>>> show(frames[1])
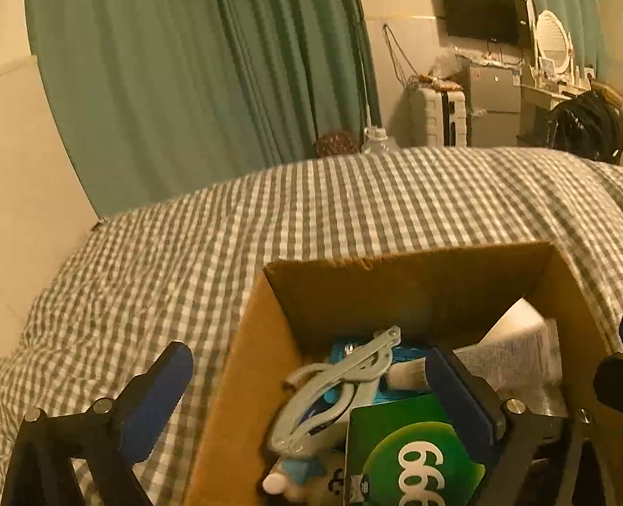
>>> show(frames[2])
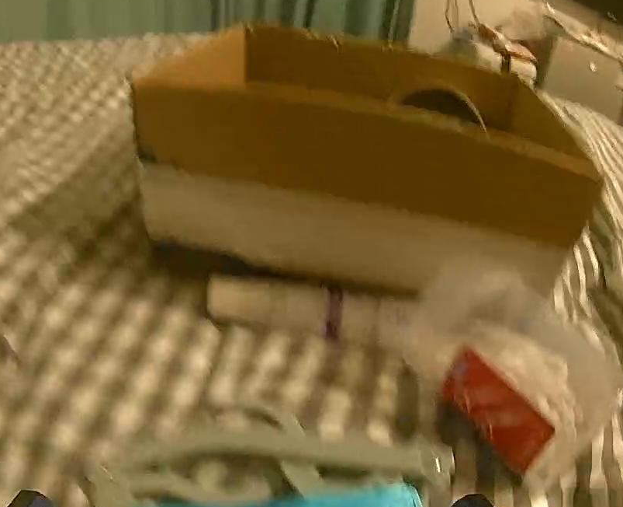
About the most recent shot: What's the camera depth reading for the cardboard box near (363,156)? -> Close to 197 millimeters.
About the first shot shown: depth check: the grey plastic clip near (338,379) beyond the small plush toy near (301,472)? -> Yes
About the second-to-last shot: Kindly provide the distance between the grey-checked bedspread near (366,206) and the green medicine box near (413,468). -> About 319 millimeters.
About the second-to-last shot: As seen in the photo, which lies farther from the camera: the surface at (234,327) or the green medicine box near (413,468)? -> I think the surface at (234,327).
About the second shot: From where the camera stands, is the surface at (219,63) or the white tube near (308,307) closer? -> The white tube near (308,307), I think.
